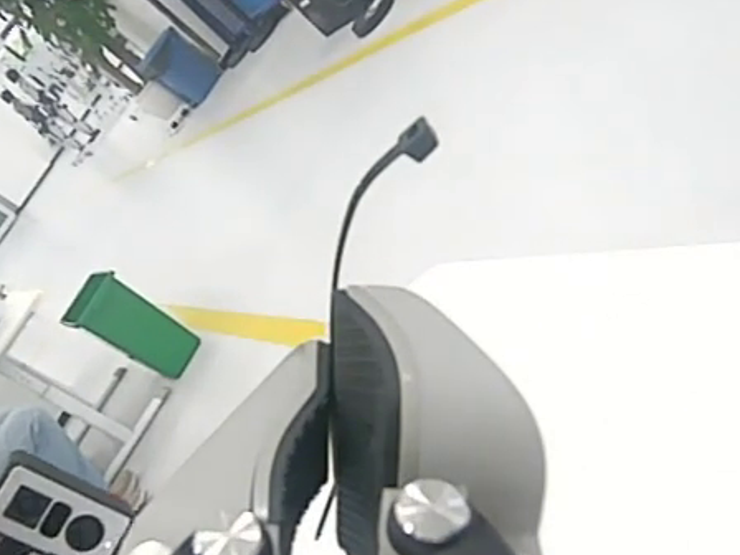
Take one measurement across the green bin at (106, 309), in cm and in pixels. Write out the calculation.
True span ≈ 48.3 cm
Edge pixels: (77, 292), (194, 354)
Apparent span = √((194 - 77)² + (354 - 292)²) = 132 px
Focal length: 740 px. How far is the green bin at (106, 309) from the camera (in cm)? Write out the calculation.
Depth = focal length × true span / apparent span = 740 × 48.3 / 132 = 270.8 cm
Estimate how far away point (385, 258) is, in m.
2.204
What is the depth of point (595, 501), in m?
0.382
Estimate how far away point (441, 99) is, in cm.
250.6
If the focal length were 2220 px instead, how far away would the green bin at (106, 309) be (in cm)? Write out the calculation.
Depth = focal length × true span / apparent span = 2220 × 48.3 / 132 = 812.3 cm
